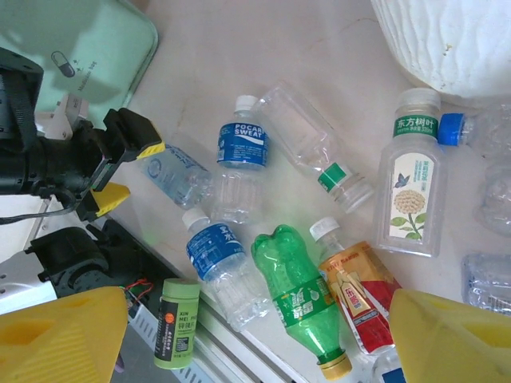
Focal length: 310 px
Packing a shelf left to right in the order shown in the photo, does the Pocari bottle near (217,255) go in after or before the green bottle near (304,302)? before
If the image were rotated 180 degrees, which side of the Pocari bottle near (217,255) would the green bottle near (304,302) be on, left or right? left
